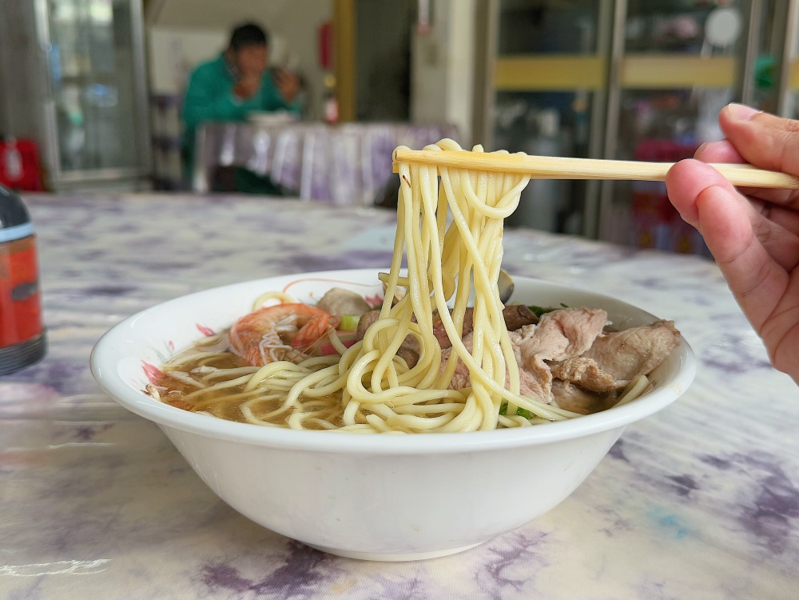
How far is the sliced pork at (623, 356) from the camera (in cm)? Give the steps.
Opposite edges: (557, 378), (671, 321)
Physical size ≈ 4.5 cm
Size in the image = √((671 - 557)² + (378 - 321)²) = 127 px
Focal length ≈ 660 px
Distance = focal length · physical size / size in the image = 660 · 4.5 / 127 = 23.4 cm
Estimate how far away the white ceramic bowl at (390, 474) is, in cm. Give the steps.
Opposite edges: (94, 376), (694, 376)
Physical size ≈ 14.8 cm
Size in the image = 694 - 94 = 600 px
Distance = focal length · physical size / size in the image = 660 · 14.8 / 600 = 16.3 cm
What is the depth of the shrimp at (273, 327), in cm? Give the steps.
Opposite edges: (231, 350), (329, 314)
Physical size ≈ 4.6 cm
Size in the image = √((329 - 231)² + (350 - 314)²) = 104 px
Distance = focal length · physical size / size in the image = 660 · 4.6 / 104 = 29.2 cm
